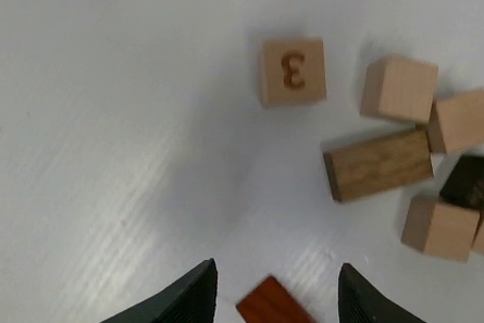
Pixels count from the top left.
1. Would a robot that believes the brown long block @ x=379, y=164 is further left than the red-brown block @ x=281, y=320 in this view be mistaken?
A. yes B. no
A
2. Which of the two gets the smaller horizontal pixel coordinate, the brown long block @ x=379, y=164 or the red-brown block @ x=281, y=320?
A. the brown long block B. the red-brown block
B
